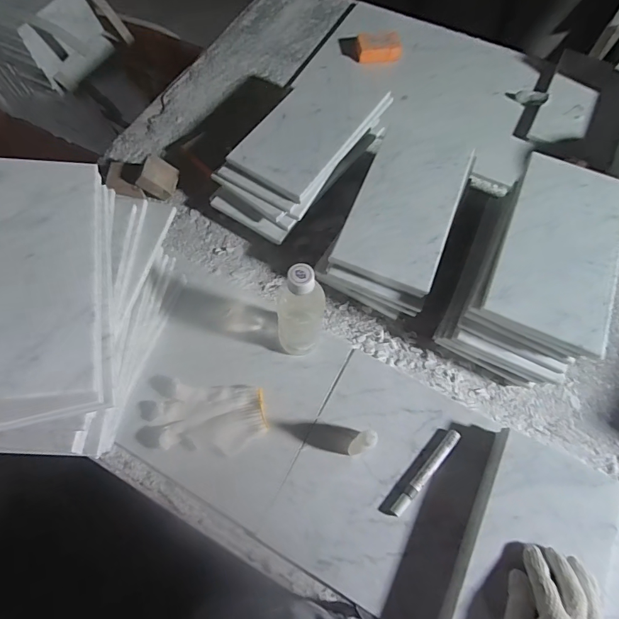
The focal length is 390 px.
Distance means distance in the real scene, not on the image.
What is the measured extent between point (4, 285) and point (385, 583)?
0.572m

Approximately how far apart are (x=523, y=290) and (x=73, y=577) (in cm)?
152.7

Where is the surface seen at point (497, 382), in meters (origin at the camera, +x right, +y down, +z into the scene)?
(0.287, 0.114, 0.625)

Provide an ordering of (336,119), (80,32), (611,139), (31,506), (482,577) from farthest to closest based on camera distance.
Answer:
(80,32), (31,506), (611,139), (336,119), (482,577)

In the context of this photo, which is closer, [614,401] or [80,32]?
[614,401]

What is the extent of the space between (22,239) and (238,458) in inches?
15.33

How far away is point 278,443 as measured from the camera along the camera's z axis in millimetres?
557

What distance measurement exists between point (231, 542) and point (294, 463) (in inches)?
5.25

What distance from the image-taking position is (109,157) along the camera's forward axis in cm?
78.1

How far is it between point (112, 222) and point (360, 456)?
46.5cm

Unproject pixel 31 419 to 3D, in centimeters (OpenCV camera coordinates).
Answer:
(-28.0, 11.1, 37.3)

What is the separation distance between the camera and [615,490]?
52.6cm

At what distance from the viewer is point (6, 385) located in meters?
0.351

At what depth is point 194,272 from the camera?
650 mm

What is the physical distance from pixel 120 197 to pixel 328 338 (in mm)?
371

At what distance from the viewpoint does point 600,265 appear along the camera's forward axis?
1.887ft

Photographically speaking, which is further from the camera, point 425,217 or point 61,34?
point 61,34

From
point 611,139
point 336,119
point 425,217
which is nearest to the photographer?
point 425,217

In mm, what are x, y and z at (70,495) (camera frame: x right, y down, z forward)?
(-785, 608, 1219)

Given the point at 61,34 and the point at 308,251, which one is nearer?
the point at 308,251

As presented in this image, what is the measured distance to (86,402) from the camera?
0.384 meters

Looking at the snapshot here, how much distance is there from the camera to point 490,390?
627 millimetres

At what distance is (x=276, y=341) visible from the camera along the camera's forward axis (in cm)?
61.1
